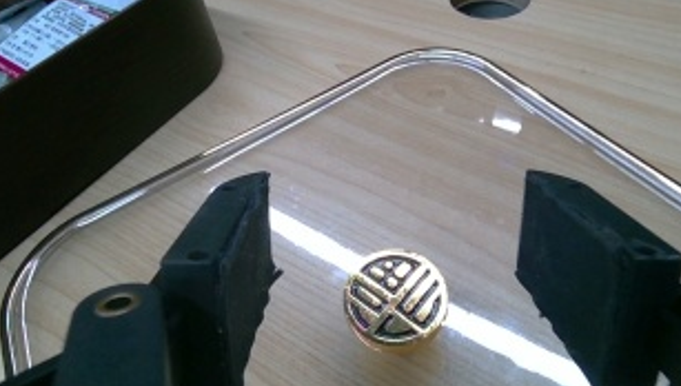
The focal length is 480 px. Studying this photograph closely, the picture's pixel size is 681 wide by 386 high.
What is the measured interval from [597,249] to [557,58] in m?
0.212

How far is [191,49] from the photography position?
0.840 ft

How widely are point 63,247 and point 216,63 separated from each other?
0.128 meters

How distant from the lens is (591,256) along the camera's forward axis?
77 mm

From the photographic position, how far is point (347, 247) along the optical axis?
0.655 feet

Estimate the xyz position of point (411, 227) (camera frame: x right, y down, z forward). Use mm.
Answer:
(30, 14, 201)

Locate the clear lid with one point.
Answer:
(506, 127)

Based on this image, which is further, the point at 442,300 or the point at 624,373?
the point at 442,300

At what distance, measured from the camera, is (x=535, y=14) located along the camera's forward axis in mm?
281

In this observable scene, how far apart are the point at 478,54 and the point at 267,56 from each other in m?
0.124

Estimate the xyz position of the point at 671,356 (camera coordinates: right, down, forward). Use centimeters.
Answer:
(4.8, 2.4, 6.9)

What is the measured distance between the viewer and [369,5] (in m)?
0.310

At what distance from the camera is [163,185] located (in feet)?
0.771

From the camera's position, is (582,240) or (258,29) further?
(258,29)

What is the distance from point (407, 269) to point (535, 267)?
0.064m

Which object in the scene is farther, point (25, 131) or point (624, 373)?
point (25, 131)

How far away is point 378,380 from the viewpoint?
16.6 cm

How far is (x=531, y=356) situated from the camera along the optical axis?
0.163m
